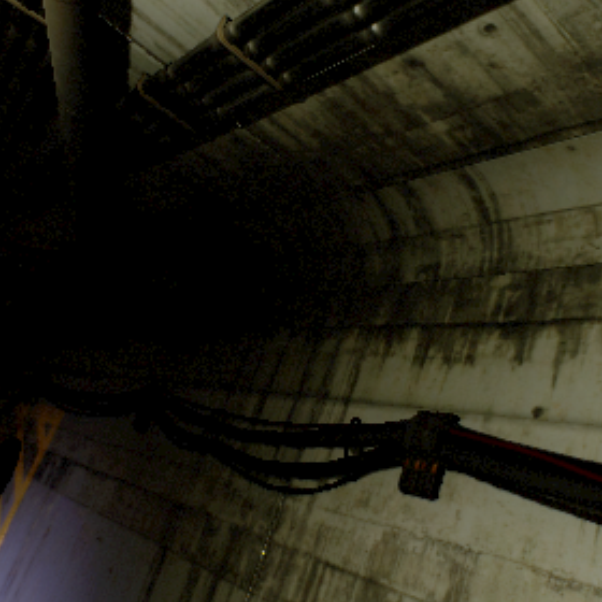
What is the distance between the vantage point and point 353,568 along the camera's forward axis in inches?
131

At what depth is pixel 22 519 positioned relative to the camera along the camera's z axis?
6.53m

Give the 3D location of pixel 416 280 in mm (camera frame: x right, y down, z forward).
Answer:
(651, -129, 3981)

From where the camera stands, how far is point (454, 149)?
3400 mm

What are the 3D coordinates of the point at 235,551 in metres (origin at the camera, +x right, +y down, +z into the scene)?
(-0.38, 1.42, 4.02)

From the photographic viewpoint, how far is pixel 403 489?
3265 mm

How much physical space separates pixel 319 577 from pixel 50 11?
2.97 meters

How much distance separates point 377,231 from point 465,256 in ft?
2.23

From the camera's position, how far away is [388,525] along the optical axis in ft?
10.8

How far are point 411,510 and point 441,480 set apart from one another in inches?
8.0

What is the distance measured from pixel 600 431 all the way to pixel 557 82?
4.54 feet

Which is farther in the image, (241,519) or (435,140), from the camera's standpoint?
(241,519)

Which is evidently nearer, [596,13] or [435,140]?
[596,13]

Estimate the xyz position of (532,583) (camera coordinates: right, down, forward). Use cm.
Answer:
(85, 104, 268)

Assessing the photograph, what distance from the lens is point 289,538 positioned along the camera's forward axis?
3.75 meters

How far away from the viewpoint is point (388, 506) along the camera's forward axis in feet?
11.0

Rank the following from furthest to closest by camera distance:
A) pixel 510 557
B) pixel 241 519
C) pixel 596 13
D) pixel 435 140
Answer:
pixel 241 519
pixel 435 140
pixel 510 557
pixel 596 13

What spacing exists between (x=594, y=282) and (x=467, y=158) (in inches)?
33.4

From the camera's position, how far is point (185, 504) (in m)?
4.62

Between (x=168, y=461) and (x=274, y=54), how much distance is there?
3148 millimetres

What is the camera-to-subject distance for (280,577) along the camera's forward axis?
12.0 feet

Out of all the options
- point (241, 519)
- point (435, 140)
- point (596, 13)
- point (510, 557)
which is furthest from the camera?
point (241, 519)
